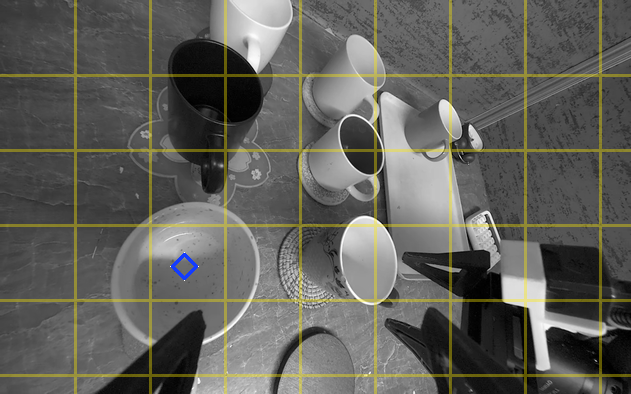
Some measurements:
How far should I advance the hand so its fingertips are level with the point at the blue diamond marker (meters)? 0.111 m.
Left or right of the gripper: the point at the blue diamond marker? Left.
